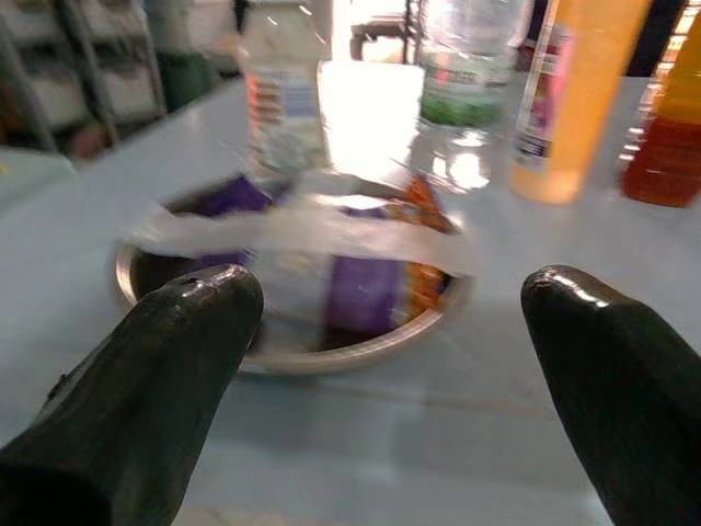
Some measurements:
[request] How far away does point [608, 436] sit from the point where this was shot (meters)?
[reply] 0.070 meters
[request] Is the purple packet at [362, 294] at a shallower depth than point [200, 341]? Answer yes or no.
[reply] no
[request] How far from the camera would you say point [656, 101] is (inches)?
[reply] 12.0 inches
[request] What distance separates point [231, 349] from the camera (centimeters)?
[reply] 8.8 centimeters
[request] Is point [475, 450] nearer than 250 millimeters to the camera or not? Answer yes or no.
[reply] yes
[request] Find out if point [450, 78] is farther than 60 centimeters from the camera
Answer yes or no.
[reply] no
